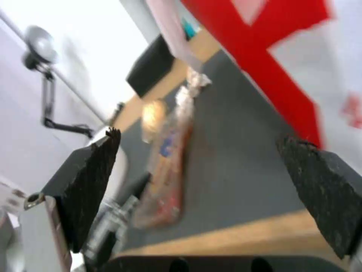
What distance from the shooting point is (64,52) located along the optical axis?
0.93 m

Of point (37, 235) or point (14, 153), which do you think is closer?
point (37, 235)

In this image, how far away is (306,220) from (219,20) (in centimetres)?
17.4

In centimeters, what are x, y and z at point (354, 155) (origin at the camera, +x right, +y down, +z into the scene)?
(15.4, 1.4, 16.0)

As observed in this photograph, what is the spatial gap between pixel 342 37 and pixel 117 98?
1.04 meters

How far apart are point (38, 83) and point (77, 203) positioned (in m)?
1.23

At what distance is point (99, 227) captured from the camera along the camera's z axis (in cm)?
27.1

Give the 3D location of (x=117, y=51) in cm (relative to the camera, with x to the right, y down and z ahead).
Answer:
(-30.7, -30.3, 88.4)

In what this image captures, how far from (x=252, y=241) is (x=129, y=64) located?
33.77 inches

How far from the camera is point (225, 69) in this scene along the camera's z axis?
44.7 cm

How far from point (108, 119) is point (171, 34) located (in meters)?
1.06

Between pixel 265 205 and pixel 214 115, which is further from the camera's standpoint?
pixel 214 115

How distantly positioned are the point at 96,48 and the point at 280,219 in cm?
94.6

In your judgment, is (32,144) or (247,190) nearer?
(247,190)

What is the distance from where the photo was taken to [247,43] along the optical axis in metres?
0.16

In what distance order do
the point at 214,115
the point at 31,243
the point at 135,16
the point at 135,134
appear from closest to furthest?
the point at 31,243 < the point at 214,115 < the point at 135,134 < the point at 135,16

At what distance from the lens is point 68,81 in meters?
1.04

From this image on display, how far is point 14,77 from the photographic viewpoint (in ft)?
3.30

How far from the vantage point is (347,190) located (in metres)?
0.07

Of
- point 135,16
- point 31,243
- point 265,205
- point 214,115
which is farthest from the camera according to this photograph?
point 135,16

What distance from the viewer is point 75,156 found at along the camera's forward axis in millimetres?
90

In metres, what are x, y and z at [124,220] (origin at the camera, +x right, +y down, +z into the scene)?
(-0.086, 0.098, 0.280)

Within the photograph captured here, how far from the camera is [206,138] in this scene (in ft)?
1.19
